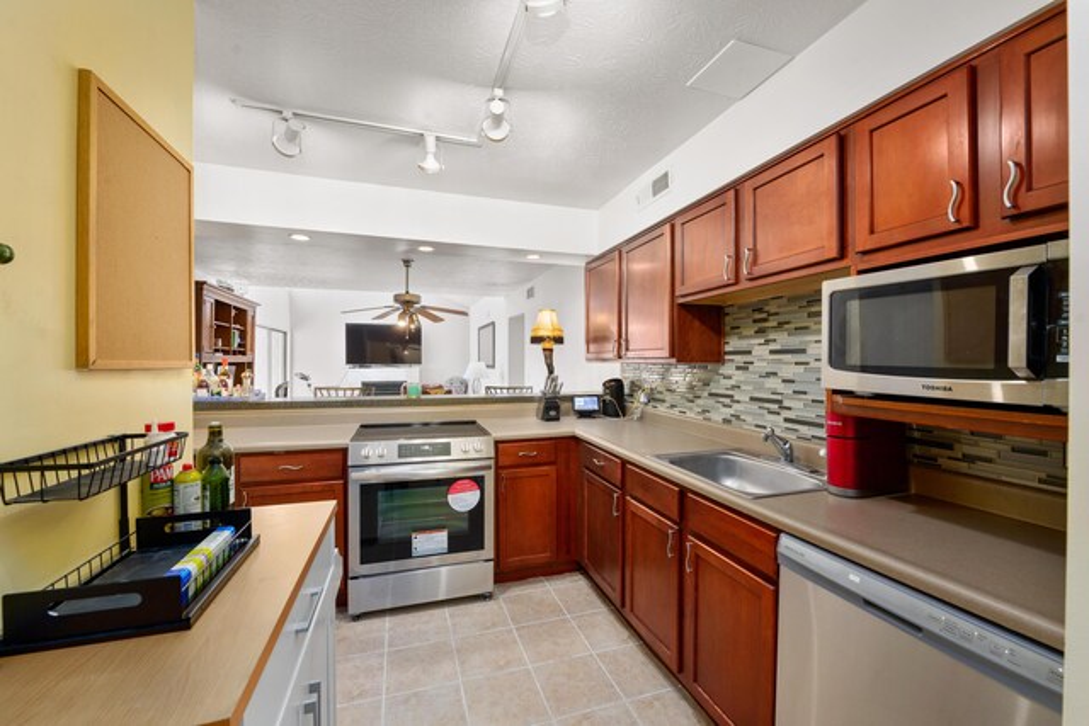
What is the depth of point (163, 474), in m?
1.09
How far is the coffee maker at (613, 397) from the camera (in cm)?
318.4
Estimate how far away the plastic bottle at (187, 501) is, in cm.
106.9
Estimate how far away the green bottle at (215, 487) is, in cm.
118.4
